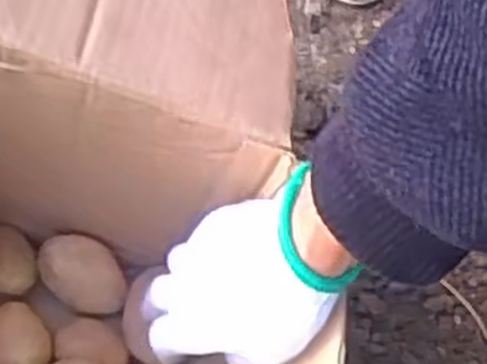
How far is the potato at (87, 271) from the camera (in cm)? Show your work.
Edges: (39, 276), (125, 276)
True span ≈ 6.0 cm
Apparent span = 125 - 39 = 86 px
Focal length ≈ 890 px
Depth = focal length · true span / apparent span = 890 · 6.0 / 86 = 62.1 cm
